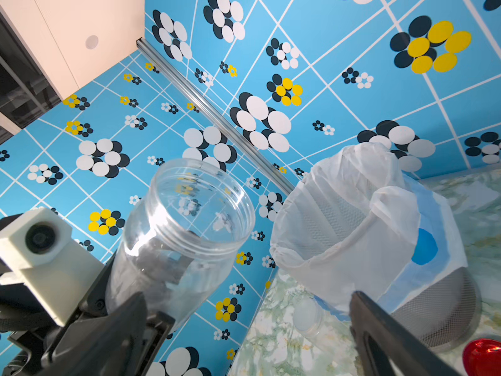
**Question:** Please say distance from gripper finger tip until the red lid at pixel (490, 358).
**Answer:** Roughly 16.4 in.

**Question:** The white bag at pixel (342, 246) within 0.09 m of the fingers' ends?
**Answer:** no

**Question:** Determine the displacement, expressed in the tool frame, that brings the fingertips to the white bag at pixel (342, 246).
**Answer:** Right 4.6 in / down 3.3 in / forward 5.1 in.

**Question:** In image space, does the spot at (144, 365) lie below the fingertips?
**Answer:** Yes.

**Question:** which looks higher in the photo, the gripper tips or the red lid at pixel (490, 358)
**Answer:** The gripper tips.

